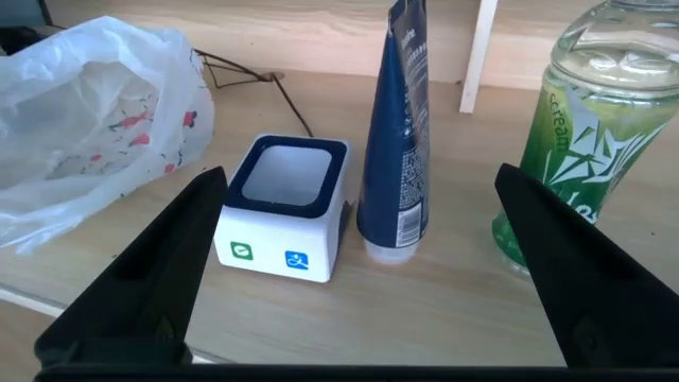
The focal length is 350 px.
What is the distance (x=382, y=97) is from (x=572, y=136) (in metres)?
0.112

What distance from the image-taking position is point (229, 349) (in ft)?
0.876

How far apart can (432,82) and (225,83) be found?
0.356m

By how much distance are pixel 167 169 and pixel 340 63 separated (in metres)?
0.352

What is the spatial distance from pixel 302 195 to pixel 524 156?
0.526 feet

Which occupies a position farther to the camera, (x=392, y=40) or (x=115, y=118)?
(x=115, y=118)

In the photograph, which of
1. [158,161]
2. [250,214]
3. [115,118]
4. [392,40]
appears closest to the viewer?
[392,40]

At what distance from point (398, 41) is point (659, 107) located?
14.0cm

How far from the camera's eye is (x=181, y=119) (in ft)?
1.335

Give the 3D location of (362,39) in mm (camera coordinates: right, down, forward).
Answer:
(39, -245, 565)

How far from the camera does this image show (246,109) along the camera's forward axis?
0.540 m

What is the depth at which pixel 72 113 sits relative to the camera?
1.495 ft

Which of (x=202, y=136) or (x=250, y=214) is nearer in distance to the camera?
(x=250, y=214)

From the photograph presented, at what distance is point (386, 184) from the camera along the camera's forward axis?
0.727ft

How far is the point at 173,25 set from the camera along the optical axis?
66.2 cm

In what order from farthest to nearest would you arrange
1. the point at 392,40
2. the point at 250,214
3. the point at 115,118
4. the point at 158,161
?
the point at 115,118 → the point at 158,161 → the point at 250,214 → the point at 392,40

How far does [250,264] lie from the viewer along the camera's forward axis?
0.911 feet

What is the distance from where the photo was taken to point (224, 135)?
0.494 meters

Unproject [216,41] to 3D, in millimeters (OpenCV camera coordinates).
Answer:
(-228, -280, 654)

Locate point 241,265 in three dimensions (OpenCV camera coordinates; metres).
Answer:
(-0.078, 0.061, 0.281)

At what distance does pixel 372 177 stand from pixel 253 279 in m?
0.152

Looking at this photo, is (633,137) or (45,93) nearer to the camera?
(633,137)

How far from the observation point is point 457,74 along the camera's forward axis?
0.543m
